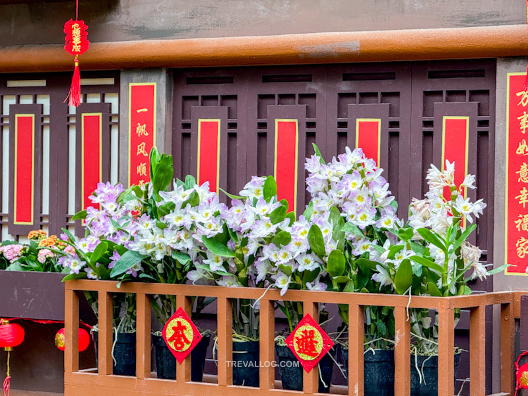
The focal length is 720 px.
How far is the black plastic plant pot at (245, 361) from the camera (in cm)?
293.0
